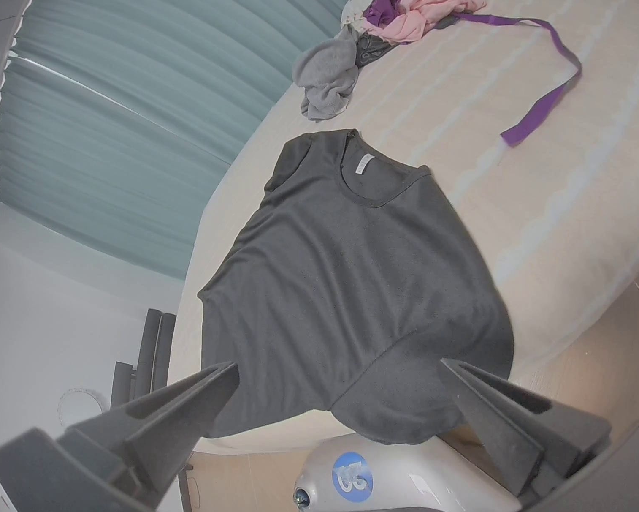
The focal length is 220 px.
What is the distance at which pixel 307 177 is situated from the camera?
370 millimetres

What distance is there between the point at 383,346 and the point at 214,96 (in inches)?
69.80

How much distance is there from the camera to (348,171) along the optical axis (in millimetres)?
301

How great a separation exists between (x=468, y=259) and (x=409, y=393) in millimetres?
113

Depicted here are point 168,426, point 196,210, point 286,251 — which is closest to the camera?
point 168,426

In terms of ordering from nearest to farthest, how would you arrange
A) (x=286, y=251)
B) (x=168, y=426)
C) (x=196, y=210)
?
(x=168, y=426), (x=286, y=251), (x=196, y=210)

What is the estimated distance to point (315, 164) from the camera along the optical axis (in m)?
0.369

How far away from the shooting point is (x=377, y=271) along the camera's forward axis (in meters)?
0.205

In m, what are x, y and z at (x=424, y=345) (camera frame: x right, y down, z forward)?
(0.077, 0.067, 0.144)

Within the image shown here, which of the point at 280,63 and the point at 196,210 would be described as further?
the point at 196,210

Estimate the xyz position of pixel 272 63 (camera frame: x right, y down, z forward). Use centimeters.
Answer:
(-33.8, -128.9, 116.4)

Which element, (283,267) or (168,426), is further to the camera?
(283,267)

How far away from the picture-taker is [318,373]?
0.213 m

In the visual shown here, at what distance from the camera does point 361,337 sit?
0.621ft

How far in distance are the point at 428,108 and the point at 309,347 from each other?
327mm

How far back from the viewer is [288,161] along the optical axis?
443 mm

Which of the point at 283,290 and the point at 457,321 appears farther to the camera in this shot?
the point at 283,290

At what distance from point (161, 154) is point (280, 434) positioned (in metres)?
1.984

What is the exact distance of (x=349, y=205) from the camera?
273 mm

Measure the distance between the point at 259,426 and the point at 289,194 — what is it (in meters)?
0.386

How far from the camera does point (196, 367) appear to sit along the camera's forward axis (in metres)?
0.519

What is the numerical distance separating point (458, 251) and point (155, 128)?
6.498 ft

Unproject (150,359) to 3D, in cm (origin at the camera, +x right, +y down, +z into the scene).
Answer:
(-166.0, 99.8, 171.4)
